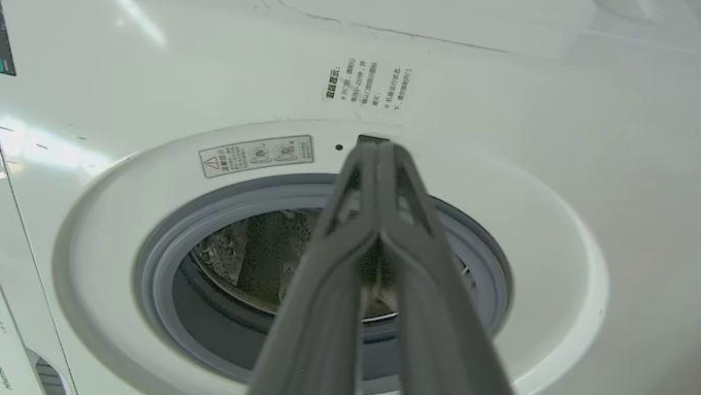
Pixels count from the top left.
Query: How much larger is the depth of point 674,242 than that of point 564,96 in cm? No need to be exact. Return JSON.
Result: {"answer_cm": 9}
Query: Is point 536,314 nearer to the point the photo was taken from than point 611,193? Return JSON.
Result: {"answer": false}
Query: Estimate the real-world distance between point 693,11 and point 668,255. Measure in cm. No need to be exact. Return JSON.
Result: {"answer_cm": 22}
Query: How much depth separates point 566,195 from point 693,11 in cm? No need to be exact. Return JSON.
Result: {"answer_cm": 6}
